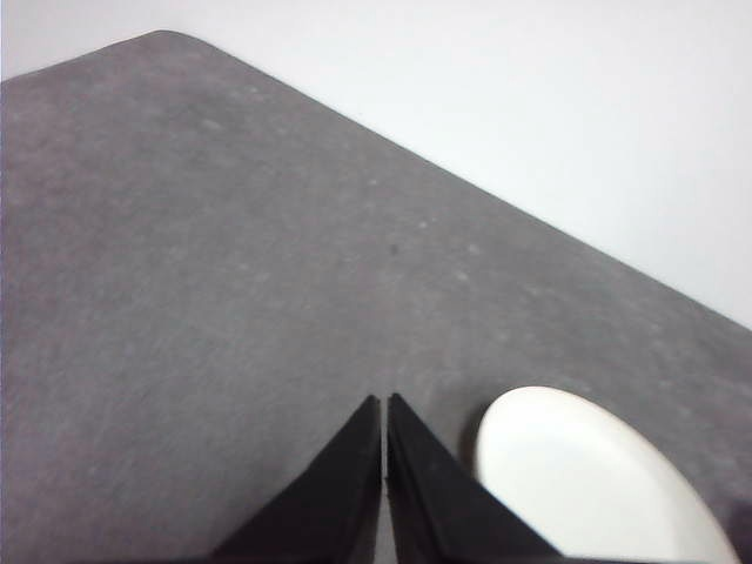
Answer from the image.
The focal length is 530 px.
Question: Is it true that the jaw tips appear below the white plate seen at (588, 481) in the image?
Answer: no

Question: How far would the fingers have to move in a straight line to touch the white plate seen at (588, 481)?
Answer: 31.3 cm

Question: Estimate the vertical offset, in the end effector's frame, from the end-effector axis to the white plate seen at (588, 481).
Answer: down: 19.3 cm

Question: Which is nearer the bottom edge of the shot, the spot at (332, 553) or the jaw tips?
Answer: the spot at (332, 553)

